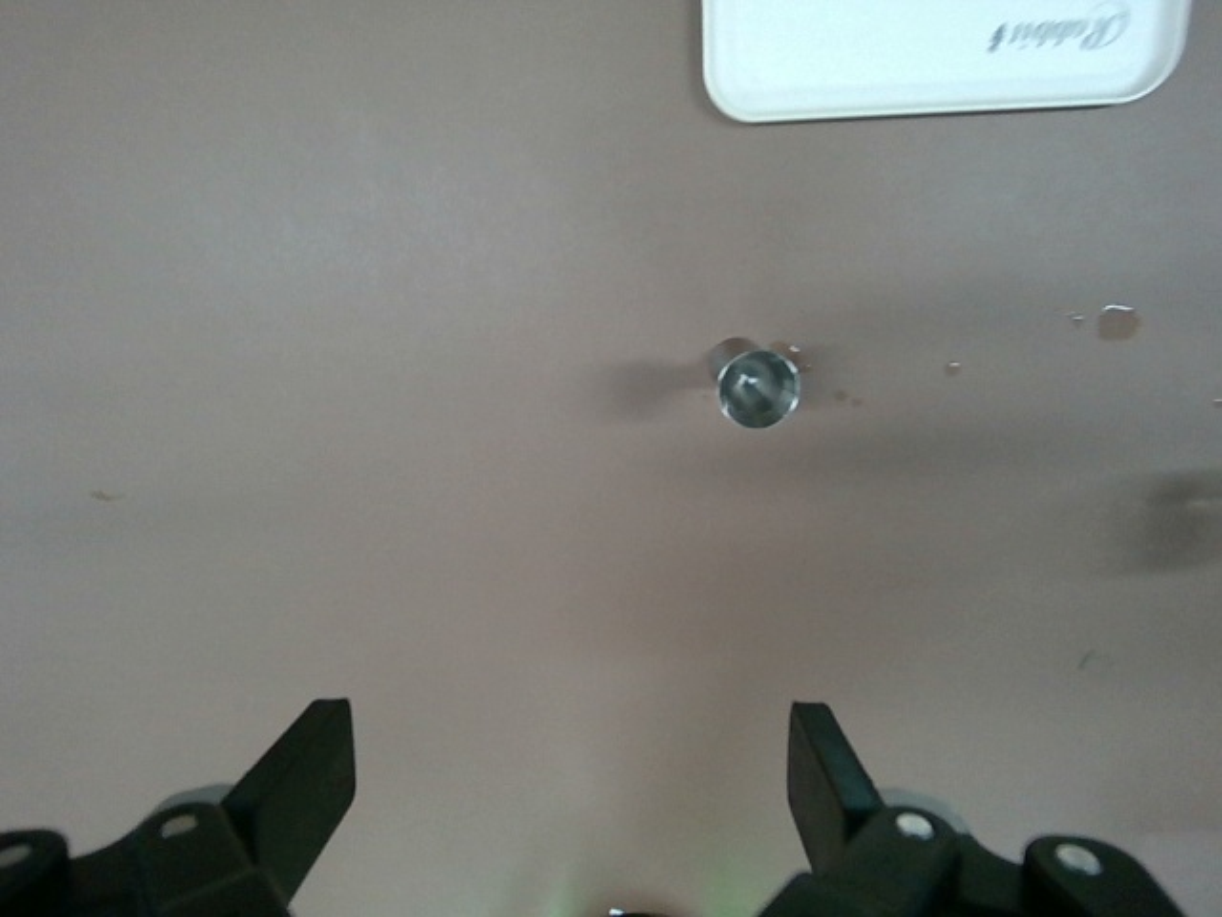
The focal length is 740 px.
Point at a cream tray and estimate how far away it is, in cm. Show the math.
Location: (936, 54)
Edges: (701, 62), (1179, 62)
Size in the image = 1179 - 701 = 478 px
Real size ≈ 31.3 cm
Depth = focal length · real size / size in the image = 740 · 31.3 / 478 = 48.5 cm
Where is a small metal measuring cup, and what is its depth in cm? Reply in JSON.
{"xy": [758, 383], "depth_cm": 45.2}
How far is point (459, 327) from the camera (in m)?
0.54
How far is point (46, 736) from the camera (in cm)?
64.8
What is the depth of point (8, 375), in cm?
56.1
